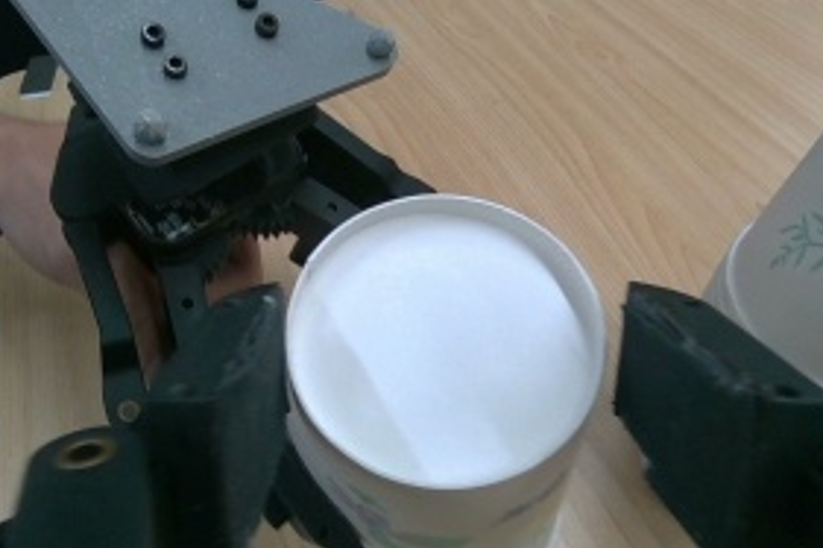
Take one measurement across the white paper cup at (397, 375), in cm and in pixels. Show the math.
Real size: about 4.2 cm
Endpoints: (287, 341), (578, 432)
Size in the image = sqrt((578 - 287)^2 + (432 - 341)^2) = 305 px
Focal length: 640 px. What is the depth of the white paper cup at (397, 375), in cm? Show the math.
Distance = focal length * real size / size in the image = 640 * 4.2 / 305 = 8.8 cm
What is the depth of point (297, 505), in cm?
16.3
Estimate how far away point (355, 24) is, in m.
0.14
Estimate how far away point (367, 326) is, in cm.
9.3
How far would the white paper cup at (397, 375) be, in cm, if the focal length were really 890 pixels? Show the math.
Distance = focal length * real size / size in the image = 890 * 4.2 / 305 = 12.3 cm
